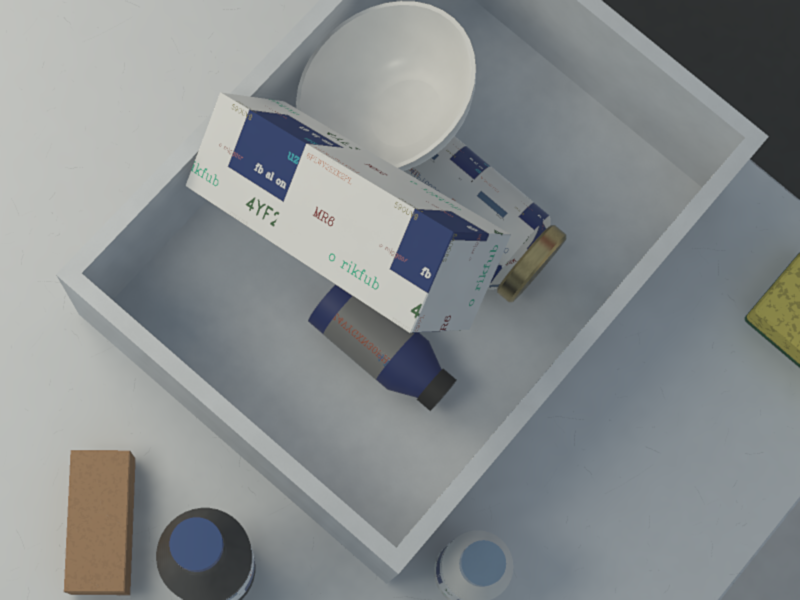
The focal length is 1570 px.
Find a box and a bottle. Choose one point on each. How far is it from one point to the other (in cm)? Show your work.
Box: pixel (100, 522), depth ≈ 108.2 cm
Bottle: pixel (206, 556), depth ≈ 89.7 cm
Difference in the image plane ≈ 9.6 cm
Depth difference = 108.2 - 89.7 = 18.5 cm
Total distance = √(difference in the image plane² + depth difference²) = √(9.6² + 18.5²) = 20.8 cm
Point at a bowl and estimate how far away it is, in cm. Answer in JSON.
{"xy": [392, 81], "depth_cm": 114.4}
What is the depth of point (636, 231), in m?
1.201
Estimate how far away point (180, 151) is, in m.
1.067
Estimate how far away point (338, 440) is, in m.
1.148
